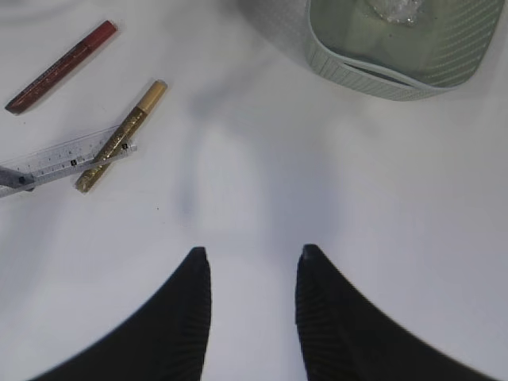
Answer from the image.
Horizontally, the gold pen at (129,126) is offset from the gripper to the left.
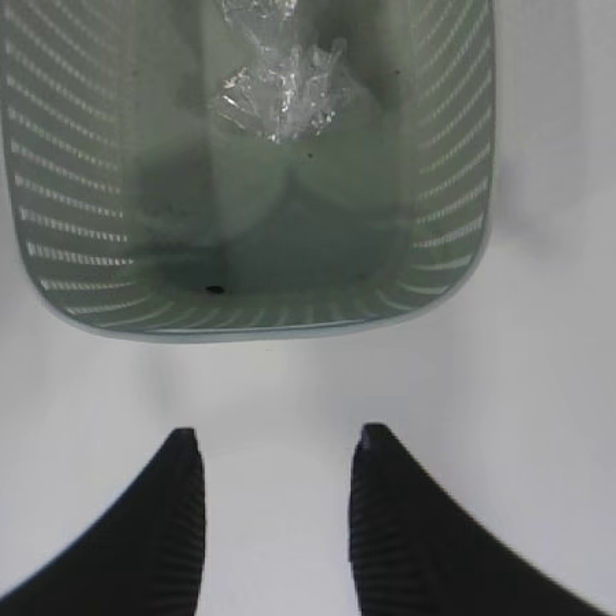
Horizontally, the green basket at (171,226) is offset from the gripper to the left.
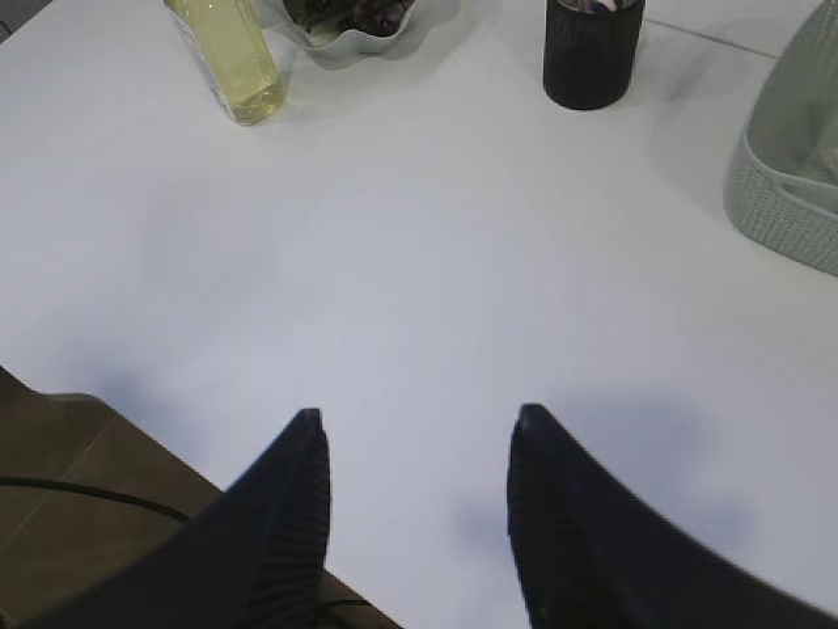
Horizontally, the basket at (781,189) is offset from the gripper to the right.
